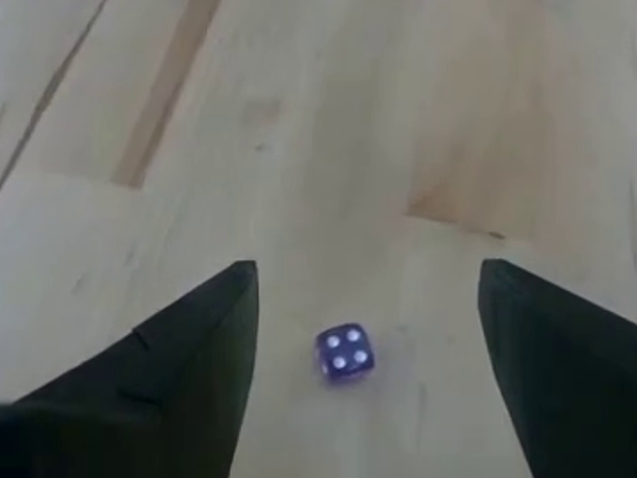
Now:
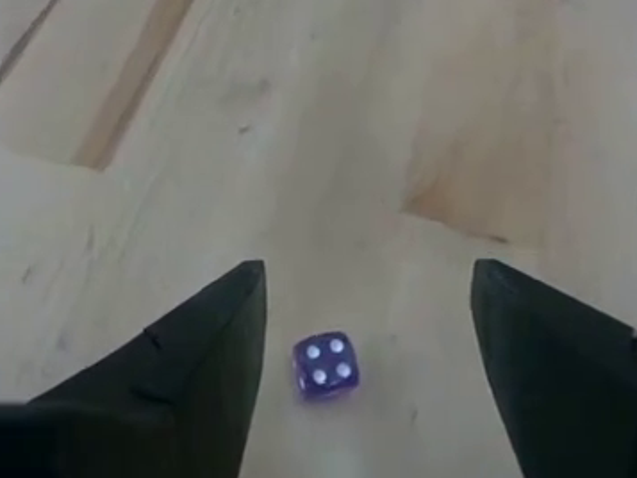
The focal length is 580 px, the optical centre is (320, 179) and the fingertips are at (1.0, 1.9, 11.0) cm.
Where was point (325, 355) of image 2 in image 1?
[344, 343]
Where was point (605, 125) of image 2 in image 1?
[592, 125]
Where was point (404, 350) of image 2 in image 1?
[413, 338]
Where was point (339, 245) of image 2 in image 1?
[351, 246]
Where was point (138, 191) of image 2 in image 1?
[170, 206]
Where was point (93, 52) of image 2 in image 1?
[122, 82]
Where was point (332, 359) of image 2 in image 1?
[350, 347]
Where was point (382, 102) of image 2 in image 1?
[385, 114]
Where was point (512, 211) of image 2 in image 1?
[508, 208]
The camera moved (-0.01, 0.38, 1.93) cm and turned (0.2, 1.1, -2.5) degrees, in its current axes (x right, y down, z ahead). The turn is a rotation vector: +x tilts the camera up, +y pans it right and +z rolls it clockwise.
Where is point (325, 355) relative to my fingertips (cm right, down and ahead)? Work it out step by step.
Same point in image 1: (344, 343)
Lens distortion: small
Corrected for the turn = (344, 343) rotated by (-0.2, -1.1, 2.5) degrees = (326, 346)
Parallax in y = 346 - 355 = -9 px, too small to triangulate
Depth: about 14.1 cm
Right of the camera = (x - centre x) * depth / focal length = (325 - 320) * 14.1 / 580 = 0.1 cm
Down from the camera = (y - centre y) * depth / focal length = (355 - 179) * 14.1 / 580 = 4.3 cm
Offset = (right, down, depth) - fingertips = (0.1, 4.3, 14.1) - (1.0, 1.9, 11.0) = (-0.9, 2.4, 3.1) cm
Would closing now pinch that exact spot? no
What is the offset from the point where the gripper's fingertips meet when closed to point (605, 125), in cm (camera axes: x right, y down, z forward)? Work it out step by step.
Same point in image 1: (592, 125)
Lens distortion: small
Corrected for the turn = (592, 125) rotated by (-0.2, -1.1, 2.5) degrees = (580, 139)
Parallax in x = 580 - 605 = -25 px
Pixels from centre = 580 - 320 = 260 px
Depth = (focal length * move right - pixels from centre * move ahead) / parallax = (580 * (-0.01) - 260 * 1.93) / (-25) = (-5.8 - 501.8) / (-25) = -507.6 / (-25) = 20.3 cm
Right of the camera = (x - centre x) * depth / focal length = (605 - 320) * 20.3 / 580 = 10.0 cm
Down from the camera = (y - centre y) * depth / focal length = (125 - 179) * 20.3 / 580 = -1.9 cm
Offset = (right, down, depth) - fingertips = (10.0, -1.9, 20.3) - (1.0, 1.9, 11.0) = (9.0, -3.8, 9.3) cm
Would closing now pinch that exact spot? no
